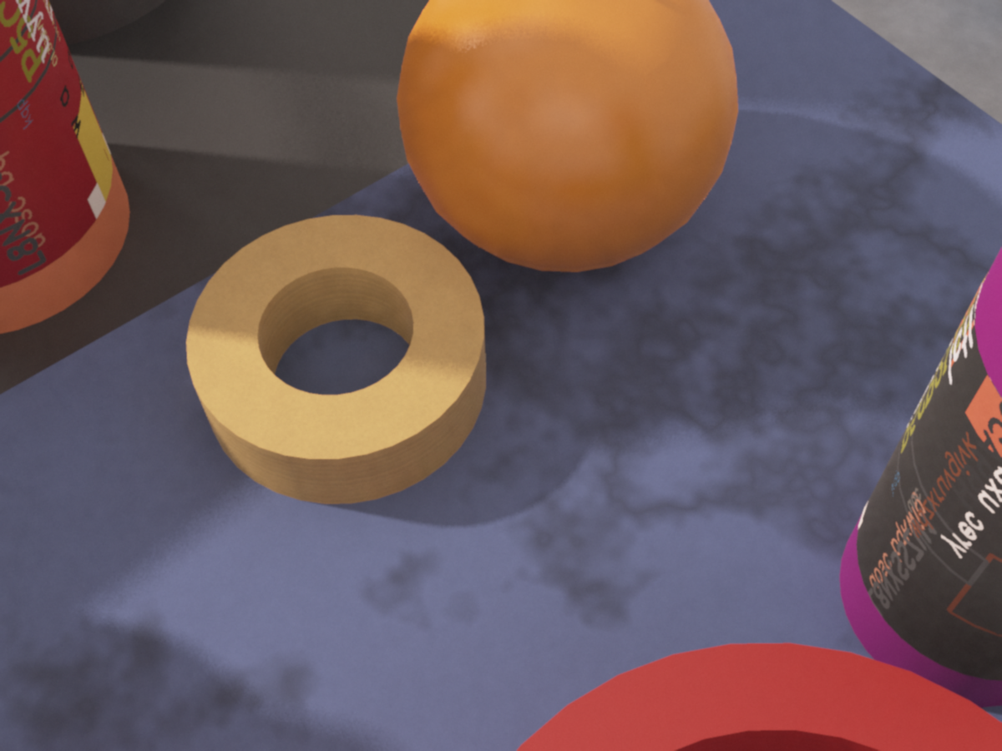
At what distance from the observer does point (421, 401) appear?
242mm

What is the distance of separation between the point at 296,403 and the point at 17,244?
71 mm

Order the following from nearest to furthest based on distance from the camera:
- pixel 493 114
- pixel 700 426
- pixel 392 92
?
pixel 493 114, pixel 700 426, pixel 392 92

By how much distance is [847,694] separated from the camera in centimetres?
17.9

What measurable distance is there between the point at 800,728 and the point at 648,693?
0.02 meters

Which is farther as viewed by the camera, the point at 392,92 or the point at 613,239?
the point at 392,92

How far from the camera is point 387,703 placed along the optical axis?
22.8cm

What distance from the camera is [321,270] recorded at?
260 mm

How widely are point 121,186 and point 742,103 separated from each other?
154 mm

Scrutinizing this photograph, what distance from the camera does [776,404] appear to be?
0.26 meters

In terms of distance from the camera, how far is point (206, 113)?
0.31 m

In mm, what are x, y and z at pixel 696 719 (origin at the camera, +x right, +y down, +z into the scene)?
(28, 50, 178)

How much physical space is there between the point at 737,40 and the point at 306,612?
0.617 ft

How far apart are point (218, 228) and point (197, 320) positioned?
4.5cm

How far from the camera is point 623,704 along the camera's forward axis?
0.587ft

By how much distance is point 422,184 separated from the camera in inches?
10.17

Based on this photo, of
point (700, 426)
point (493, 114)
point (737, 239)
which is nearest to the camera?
point (493, 114)

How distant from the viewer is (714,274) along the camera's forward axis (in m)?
0.28

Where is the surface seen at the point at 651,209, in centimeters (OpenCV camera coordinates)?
(3.0, -3.3, 24.5)

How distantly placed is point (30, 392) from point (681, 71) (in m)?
0.15

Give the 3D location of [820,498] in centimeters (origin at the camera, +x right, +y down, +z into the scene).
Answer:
(6.5, 2.5, 25.0)

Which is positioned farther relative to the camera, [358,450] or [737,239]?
[737,239]
